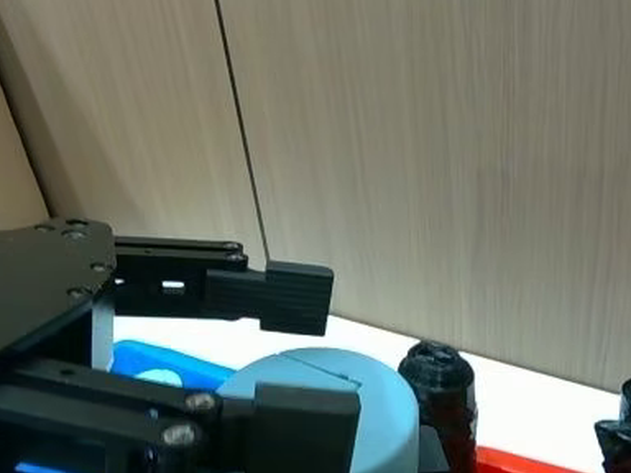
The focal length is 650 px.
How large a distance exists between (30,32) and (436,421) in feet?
2.168

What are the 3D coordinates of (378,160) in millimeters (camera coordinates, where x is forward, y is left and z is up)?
(557, -54, 65)

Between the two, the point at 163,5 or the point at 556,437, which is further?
the point at 163,5

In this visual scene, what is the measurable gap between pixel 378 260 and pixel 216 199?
20.0 centimetres

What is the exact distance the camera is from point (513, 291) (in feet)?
1.769

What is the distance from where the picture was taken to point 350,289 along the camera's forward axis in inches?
25.49

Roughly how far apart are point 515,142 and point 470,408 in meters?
0.221

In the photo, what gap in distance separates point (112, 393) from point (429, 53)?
0.434 meters

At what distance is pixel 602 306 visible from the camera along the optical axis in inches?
19.67

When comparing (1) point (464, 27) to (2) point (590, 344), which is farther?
(2) point (590, 344)

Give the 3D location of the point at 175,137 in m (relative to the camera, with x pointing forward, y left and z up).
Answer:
(0.692, 0.150, 0.106)

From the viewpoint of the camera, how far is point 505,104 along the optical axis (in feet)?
1.544

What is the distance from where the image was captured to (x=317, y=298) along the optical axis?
0.592 ft

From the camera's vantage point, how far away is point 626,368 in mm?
513

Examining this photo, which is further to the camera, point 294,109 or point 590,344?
point 294,109

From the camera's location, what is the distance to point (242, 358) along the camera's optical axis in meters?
0.634

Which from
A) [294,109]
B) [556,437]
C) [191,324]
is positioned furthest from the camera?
[191,324]

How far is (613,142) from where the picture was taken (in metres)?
0.440

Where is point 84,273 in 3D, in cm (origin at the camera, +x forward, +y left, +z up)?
(13.8, 5.0, -0.8)

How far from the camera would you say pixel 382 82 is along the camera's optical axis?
52.1 cm

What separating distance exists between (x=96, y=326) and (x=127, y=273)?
0.043 m

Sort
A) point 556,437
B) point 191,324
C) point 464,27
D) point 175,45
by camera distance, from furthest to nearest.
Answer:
1. point 191,324
2. point 175,45
3. point 556,437
4. point 464,27

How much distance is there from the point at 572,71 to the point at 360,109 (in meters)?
0.172
